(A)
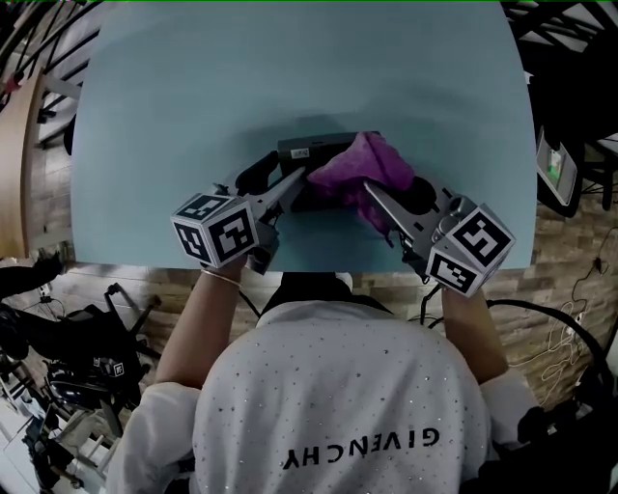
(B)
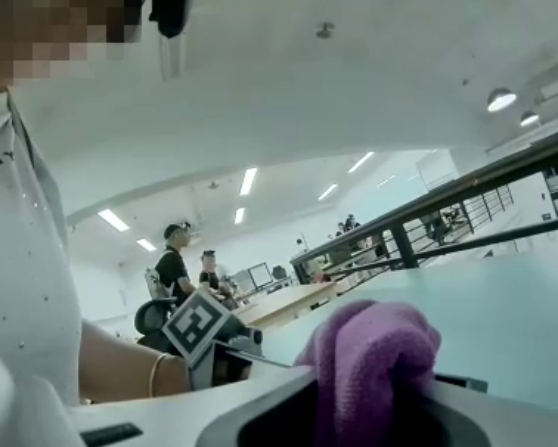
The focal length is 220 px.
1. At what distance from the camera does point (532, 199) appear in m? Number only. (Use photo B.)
3.39
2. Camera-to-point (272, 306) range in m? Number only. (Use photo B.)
1.48
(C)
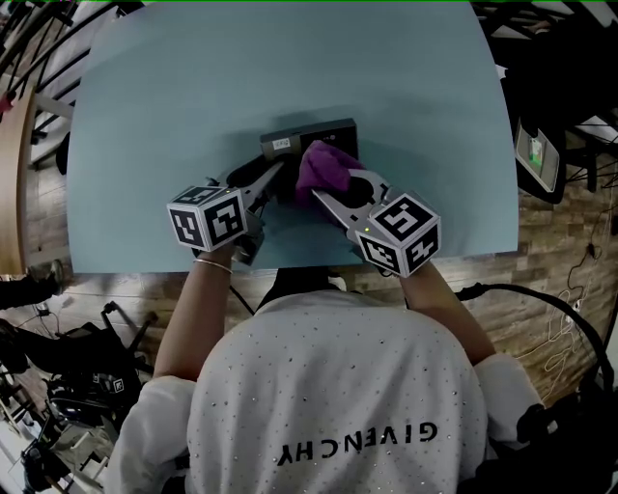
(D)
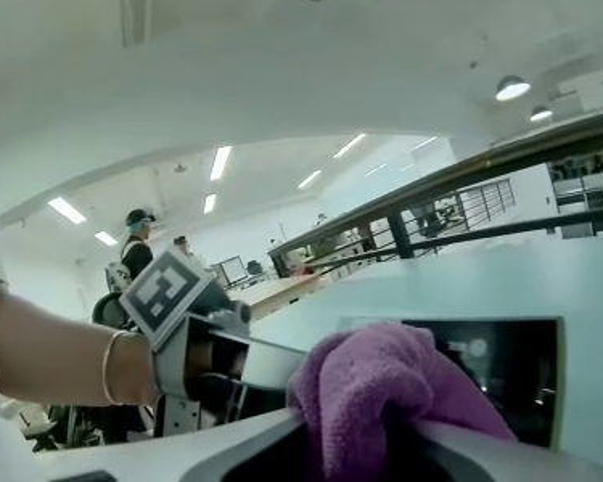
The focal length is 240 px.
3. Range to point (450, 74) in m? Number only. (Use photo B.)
2.80
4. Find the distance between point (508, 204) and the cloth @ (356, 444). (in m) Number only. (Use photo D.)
6.81
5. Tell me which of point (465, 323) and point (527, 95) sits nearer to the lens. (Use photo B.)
point (465, 323)
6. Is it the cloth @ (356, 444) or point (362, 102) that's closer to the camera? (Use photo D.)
cloth @ (356, 444)
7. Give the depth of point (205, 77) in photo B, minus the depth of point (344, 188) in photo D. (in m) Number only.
-3.26
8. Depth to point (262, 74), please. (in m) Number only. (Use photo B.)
2.66
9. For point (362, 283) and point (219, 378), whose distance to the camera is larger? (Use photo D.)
point (362, 283)
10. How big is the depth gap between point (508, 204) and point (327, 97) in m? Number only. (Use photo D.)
1.87
